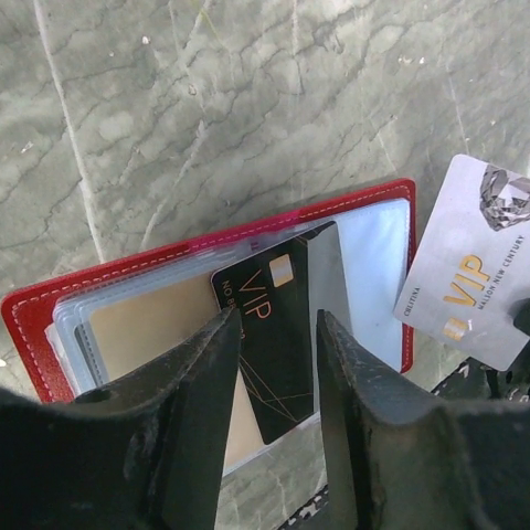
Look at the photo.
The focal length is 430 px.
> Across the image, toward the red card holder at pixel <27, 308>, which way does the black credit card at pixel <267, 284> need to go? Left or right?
left
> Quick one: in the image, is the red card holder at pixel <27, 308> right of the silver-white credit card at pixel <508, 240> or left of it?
left
